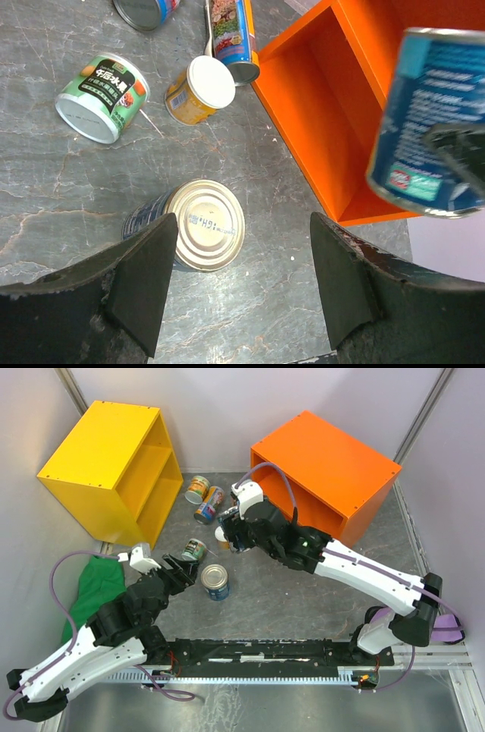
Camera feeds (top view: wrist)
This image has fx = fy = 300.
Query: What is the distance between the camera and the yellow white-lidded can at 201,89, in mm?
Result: 346mm from the camera.
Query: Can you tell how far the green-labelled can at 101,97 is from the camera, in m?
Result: 0.275m.
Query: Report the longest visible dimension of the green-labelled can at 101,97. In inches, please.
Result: Somewhere around 3.7in.
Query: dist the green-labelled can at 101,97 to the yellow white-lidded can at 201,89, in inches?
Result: Somewhere around 4.4in.
